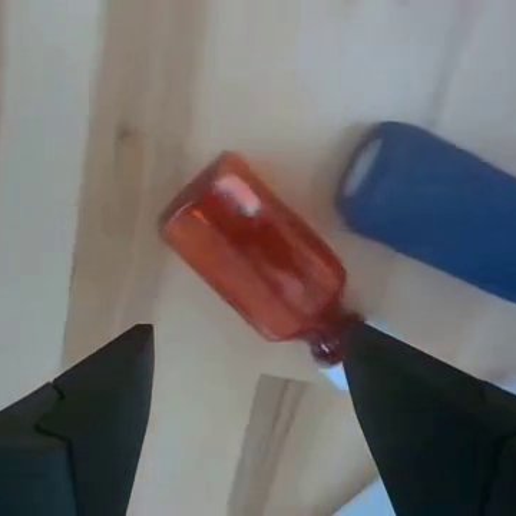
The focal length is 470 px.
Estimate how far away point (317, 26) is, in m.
0.170
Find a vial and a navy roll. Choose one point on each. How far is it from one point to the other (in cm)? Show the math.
Vial: pixel (257, 265), depth ~ 16.7 cm
Navy roll: pixel (490, 221), depth ~ 15.3 cm
Difference in the image plane ~ 7.7 cm
Depth difference = 16.7 - 15.3 = 1.4 cm
Straight-line distance = sqrt(difference in the image plane**2 + depth difference**2) = sqrt(7.7**2 + 1.4**2) = 7.8 cm
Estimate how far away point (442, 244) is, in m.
0.157
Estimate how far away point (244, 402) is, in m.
0.214
